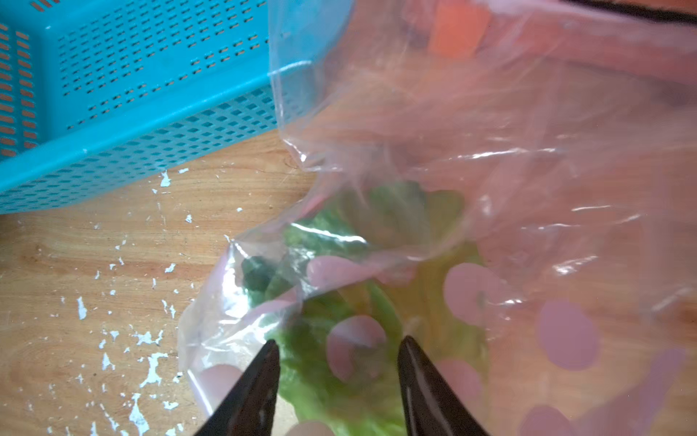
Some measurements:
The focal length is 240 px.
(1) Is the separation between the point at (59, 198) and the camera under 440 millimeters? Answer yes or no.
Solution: yes
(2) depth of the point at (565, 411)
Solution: around 159 millimeters
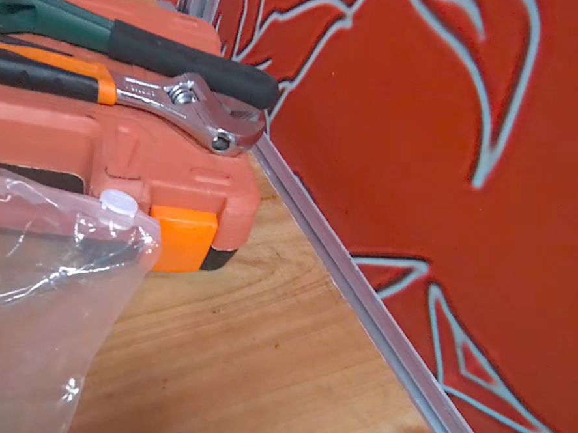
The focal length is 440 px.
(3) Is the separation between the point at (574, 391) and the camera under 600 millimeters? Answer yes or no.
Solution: yes
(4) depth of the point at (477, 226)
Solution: around 301 millimeters
